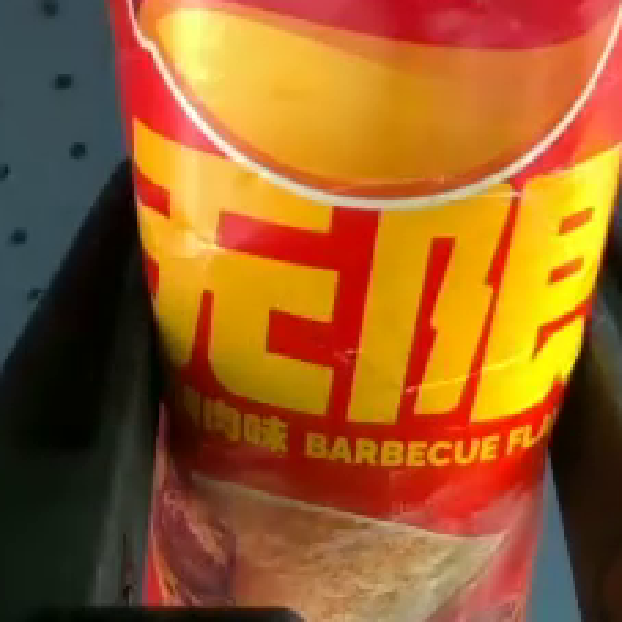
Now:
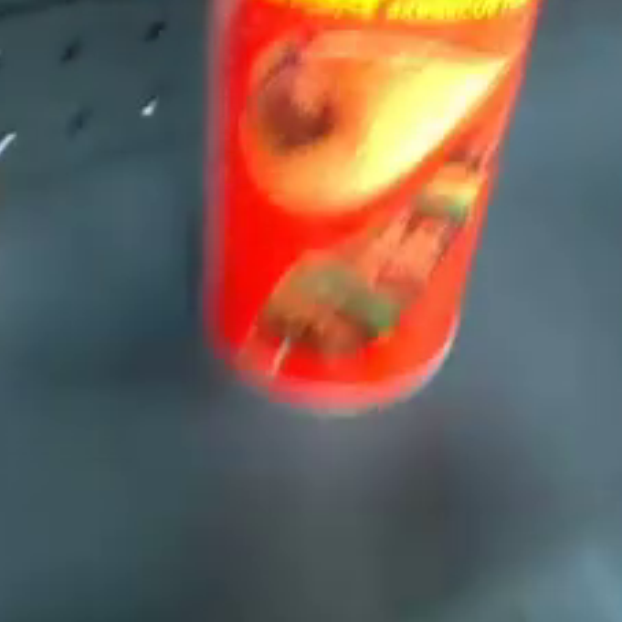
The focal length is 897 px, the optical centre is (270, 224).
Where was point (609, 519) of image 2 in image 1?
out of view
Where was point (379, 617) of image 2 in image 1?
out of view
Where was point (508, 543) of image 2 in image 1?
out of view
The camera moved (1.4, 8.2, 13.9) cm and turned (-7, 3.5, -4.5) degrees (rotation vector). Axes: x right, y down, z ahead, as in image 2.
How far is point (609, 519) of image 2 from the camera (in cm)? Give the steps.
Same point in image 1: out of view, so can't triangulate
Estimated depth ~ 19.2 cm
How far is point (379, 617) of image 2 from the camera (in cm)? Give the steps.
Same point in image 1: out of view, so can't triangulate
Estimated depth ~ 17.5 cm
